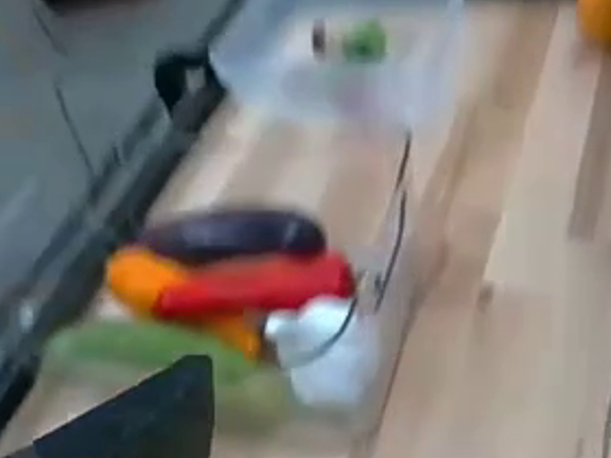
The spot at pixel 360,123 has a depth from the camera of 578 mm.
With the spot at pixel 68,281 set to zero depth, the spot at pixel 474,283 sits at -81 mm.
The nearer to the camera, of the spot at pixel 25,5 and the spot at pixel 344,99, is the spot at pixel 344,99.
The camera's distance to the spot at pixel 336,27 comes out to 647 mm.
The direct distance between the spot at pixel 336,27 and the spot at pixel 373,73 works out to 138 mm.
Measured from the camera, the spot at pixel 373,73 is 528 mm away.
